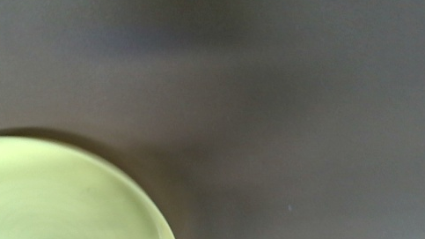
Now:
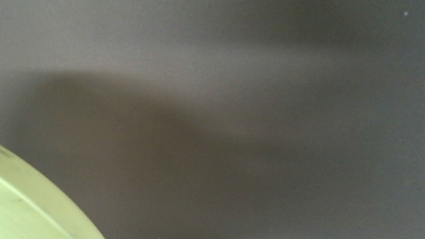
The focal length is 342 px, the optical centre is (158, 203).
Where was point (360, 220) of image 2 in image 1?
[224, 208]
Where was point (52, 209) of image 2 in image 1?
moved
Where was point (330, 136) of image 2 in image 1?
[165, 130]
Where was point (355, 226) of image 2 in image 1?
[222, 215]
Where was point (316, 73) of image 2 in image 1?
[127, 69]
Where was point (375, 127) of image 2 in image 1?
[202, 113]
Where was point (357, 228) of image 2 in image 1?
[225, 217]
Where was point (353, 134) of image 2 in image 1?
[185, 124]
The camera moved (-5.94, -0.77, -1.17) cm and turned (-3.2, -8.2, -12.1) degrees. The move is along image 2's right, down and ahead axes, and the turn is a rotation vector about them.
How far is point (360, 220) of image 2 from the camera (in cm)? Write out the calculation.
Match in image 1: (224, 208)
Lens distortion: small
Without the rotation = (224, 208) rotated by (3.2, 8.2, 12.1) degrees = (276, 208)
Shift in x = 276 - 360 = -84 px
Pixels from centre = 276 - 158 = 118 px
Depth = (focal length * move right - pixels from centre * move ahead) / shift = (342 * (-5.94) - 118 * (-1.17)) / (-84) = (-2031.48 - (-138.06)) / (-84) = -1893.42 / (-84) = 22.5 cm
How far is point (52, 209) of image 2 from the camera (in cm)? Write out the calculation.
Match in image 1: it moved, so can't triangulate
Depth by eye ~ 11.8 cm
